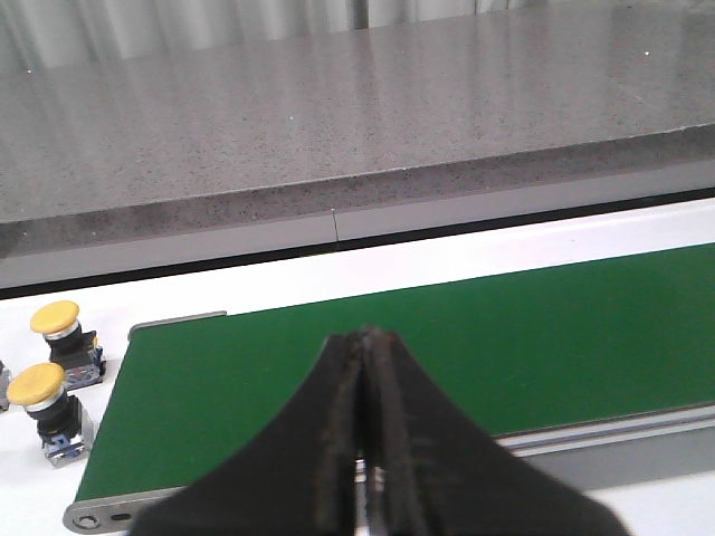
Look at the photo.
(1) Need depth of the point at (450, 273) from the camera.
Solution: Somewhere near 57.0 cm.
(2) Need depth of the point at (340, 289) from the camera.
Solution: Somewhere near 56.6 cm.
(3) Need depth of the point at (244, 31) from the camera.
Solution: Somewhere near 109.4 cm.
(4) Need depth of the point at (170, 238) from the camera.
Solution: Somewhere near 59.6 cm.
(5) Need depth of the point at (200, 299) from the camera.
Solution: Somewhere near 57.6 cm.
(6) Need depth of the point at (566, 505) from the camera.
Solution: Somewhere near 6.0 cm.
